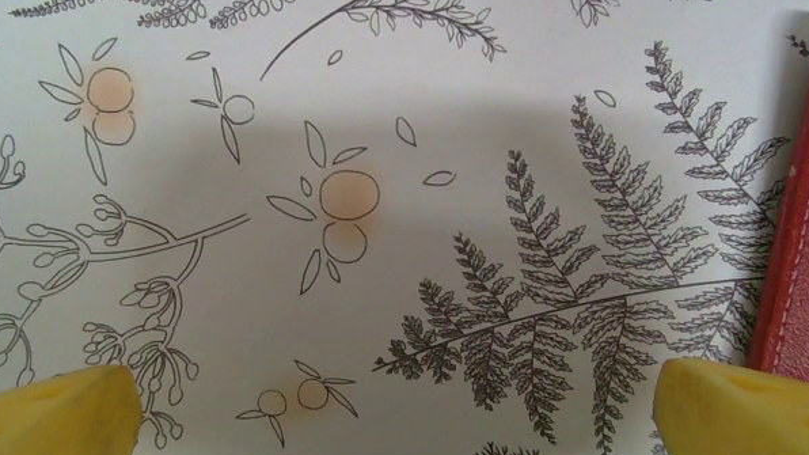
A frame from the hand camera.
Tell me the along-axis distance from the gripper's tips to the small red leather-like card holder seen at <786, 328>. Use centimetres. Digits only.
1.3
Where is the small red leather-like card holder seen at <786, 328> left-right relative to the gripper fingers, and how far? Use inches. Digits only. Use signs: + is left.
-3.0
